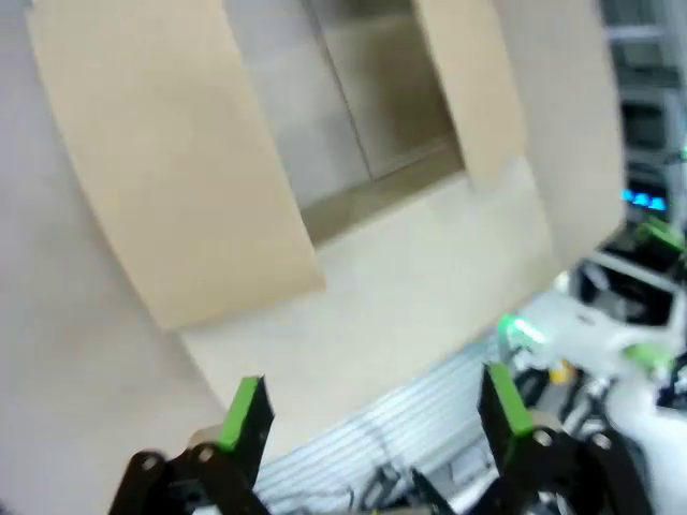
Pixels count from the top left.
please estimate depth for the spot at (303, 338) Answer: In camera coordinates, the spot at (303, 338) has a depth of 29.1cm.
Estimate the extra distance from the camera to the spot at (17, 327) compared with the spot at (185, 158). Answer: The spot at (17, 327) sits deeper in the scene than the spot at (185, 158), by 8.3cm.
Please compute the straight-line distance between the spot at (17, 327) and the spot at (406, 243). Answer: The direct distance between the spot at (17, 327) and the spot at (406, 243) works out to 38.0cm.
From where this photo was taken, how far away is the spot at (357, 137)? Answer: The estimated depth of the spot at (357, 137) from the camera is 37.3cm.
